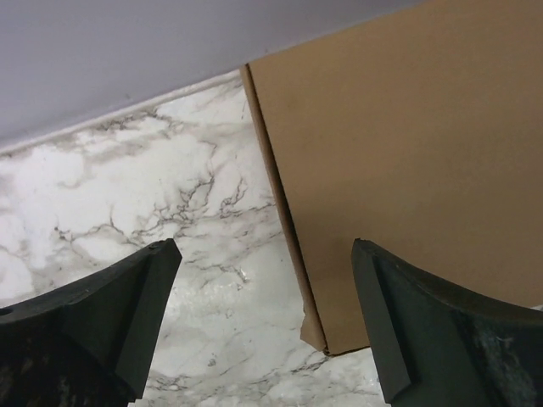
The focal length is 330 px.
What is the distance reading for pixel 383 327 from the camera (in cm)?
10.8

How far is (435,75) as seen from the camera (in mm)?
191

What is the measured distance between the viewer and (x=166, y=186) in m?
0.276

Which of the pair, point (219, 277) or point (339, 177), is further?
point (219, 277)

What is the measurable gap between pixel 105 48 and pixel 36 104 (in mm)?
92

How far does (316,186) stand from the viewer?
0.195 m

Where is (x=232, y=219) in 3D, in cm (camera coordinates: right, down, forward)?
(-3.3, 1.0, 26.5)

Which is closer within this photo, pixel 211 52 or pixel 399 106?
pixel 399 106

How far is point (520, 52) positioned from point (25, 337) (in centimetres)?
25.0

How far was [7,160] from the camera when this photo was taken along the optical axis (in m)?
0.301

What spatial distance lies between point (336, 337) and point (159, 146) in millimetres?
205

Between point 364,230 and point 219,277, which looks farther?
point 219,277

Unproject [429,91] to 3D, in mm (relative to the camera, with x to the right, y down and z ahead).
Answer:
(90, -66, 190)

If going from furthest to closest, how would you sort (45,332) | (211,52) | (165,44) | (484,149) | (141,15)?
(211,52), (165,44), (141,15), (484,149), (45,332)

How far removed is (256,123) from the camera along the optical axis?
207 mm

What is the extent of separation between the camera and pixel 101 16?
19.9 centimetres

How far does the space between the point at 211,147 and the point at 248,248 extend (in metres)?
0.089

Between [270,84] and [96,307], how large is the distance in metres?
0.161

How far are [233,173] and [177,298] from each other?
0.361 ft

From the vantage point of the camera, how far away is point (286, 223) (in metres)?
0.199

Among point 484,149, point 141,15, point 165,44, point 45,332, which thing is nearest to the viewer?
point 45,332

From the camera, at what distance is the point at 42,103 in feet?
0.882

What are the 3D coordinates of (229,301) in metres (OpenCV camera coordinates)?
(-0.035, 0.074, 0.259)
